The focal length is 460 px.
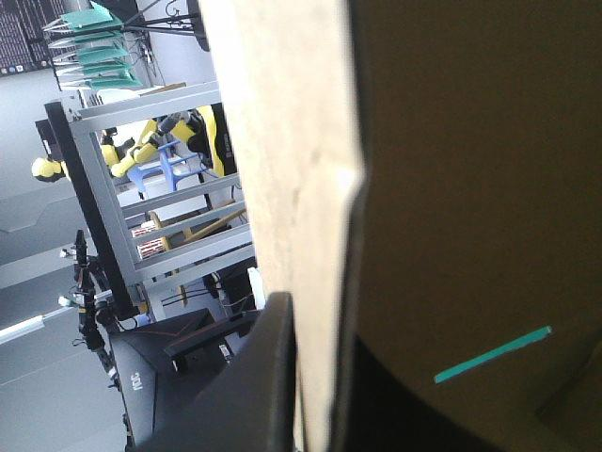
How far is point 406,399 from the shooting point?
2.79 inches

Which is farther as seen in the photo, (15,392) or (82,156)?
(15,392)

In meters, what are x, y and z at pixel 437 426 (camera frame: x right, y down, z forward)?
(0.019, 0.030, 0.063)

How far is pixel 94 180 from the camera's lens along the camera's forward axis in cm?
105.1

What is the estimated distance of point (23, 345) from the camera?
2.641 m

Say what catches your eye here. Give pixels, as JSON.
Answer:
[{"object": "box", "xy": [281, 142]}]

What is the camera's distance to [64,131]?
1.010m

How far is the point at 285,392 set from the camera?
7.8 cm

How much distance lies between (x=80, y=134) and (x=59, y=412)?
2.025 m

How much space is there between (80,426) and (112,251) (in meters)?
1.774

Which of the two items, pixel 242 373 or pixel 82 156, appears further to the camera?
pixel 82 156

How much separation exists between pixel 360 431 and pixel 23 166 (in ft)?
9.975

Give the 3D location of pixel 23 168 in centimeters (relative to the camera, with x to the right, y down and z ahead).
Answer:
(-154.7, -19.7, 266.3)

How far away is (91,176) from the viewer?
3.436ft

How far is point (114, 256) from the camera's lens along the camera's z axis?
3.676ft

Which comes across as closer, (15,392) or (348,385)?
(348,385)

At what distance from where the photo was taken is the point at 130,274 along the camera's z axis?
1.160 metres

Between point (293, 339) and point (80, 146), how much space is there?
3.469 feet
